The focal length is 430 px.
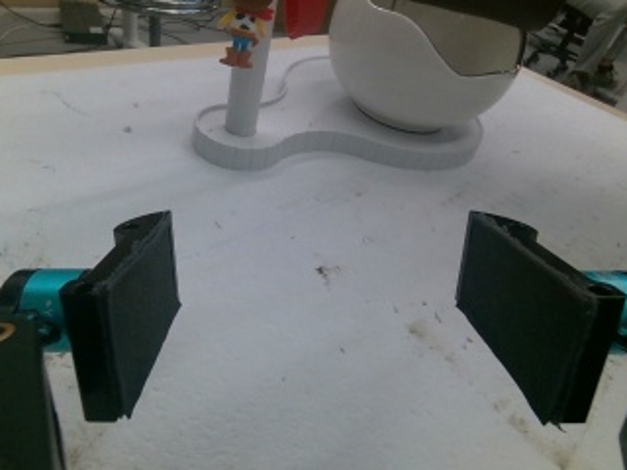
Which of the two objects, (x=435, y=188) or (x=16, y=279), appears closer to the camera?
(x=16, y=279)

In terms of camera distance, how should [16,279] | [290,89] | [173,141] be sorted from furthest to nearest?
[290,89], [173,141], [16,279]

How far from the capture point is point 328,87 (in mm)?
350

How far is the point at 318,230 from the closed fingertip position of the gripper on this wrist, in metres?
0.117

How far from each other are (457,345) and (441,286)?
35 millimetres

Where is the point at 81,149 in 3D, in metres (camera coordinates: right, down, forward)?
(-0.132, -0.049, 0.230)

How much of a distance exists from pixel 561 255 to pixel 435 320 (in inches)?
4.70

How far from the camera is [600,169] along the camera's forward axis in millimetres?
390

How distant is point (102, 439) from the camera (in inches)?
4.97

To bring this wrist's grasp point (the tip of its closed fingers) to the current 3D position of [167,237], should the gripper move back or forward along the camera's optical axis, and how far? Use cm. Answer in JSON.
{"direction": "back", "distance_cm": 2.0}

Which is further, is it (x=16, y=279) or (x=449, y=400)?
(x=449, y=400)

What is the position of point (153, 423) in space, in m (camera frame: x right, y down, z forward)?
(-0.052, 0.062, 0.134)

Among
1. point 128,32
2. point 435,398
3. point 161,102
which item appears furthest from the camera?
point 128,32

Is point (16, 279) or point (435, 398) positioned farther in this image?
point (435, 398)

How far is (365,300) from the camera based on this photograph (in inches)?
7.87

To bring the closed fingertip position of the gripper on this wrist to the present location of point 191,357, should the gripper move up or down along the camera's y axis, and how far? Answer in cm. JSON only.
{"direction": "down", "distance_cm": 3.9}

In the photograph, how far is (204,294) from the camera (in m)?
0.178

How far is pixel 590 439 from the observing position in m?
0.175

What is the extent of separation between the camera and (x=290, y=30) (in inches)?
9.20

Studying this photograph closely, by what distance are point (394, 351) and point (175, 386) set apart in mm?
91

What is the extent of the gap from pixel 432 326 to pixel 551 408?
0.396 ft

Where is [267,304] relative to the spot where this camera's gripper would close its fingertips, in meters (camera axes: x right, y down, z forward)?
(-0.021, 0.024, 0.070)

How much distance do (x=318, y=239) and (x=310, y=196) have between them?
3.7 centimetres

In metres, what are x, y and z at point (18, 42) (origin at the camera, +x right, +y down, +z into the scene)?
(-1.190, -0.782, 1.605)

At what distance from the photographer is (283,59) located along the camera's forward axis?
388 millimetres

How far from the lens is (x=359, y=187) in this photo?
272 mm

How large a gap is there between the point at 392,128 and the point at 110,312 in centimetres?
28.0
